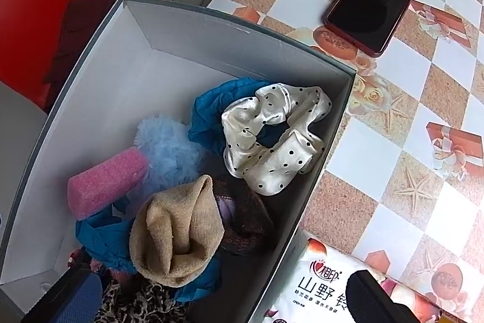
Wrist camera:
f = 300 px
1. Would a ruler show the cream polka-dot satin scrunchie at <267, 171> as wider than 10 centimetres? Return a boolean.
false
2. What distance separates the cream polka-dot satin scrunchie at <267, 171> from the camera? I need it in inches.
Roughly 7.6 inches from the viewpoint.
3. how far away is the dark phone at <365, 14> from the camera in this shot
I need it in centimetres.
I'd say 27.1 centimetres.
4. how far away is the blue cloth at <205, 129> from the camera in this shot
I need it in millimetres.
Depth: 243 millimetres.
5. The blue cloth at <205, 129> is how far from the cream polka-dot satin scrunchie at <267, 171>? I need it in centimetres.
Close to 7.6 centimetres.
